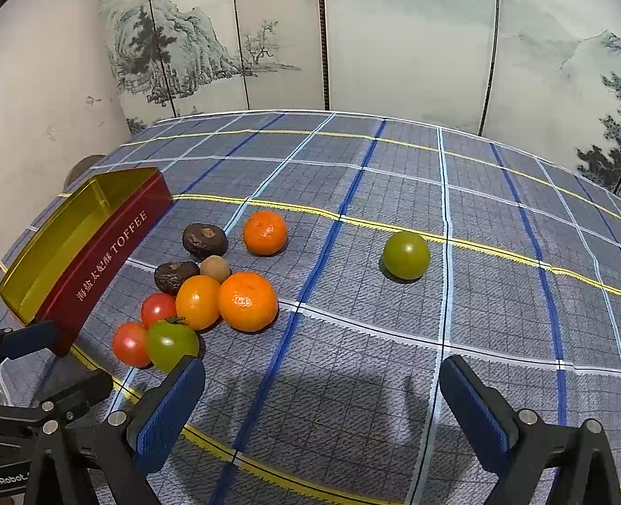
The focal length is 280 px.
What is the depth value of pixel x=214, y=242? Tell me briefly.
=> The distance between the lens and pixel x=214, y=242 is 0.229 m.
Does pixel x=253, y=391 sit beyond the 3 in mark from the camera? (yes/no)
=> yes
